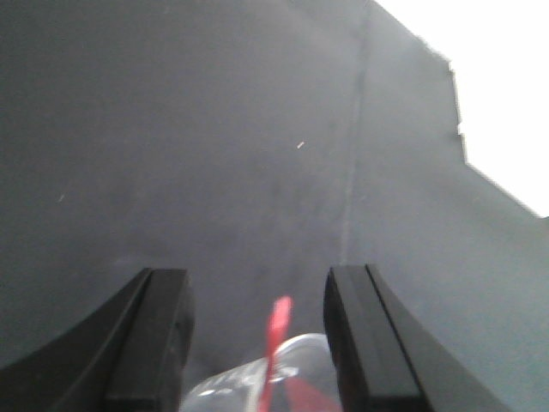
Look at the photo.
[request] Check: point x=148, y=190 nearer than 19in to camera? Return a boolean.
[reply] True
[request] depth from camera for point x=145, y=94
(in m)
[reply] 0.260
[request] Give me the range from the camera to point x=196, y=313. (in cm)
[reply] 20.8
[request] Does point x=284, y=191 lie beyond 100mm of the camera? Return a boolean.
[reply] True
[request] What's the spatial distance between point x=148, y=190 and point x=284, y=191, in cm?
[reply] 9.6
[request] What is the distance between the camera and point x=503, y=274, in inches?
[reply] 15.4
